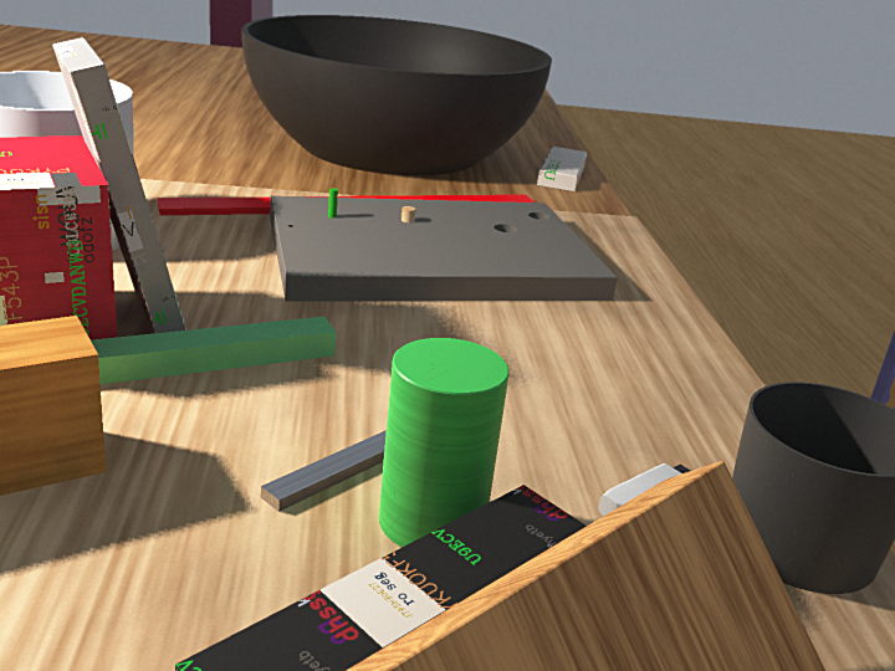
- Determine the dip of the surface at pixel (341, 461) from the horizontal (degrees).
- 0 degrees
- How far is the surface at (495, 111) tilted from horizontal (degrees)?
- 73 degrees
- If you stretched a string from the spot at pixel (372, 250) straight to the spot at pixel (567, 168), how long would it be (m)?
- 0.278 m
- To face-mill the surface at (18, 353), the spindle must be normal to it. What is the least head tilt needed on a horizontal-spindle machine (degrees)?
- 90 degrees
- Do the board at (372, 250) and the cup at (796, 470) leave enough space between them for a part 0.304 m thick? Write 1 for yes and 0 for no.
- 0
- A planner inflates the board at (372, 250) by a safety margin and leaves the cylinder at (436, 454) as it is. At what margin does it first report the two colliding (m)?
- 0.180 m
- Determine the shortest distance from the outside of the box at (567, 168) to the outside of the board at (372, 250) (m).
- 0.093 m
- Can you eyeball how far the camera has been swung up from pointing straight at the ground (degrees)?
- 64 degrees
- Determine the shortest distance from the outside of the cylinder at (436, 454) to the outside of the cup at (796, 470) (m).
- 0.093 m
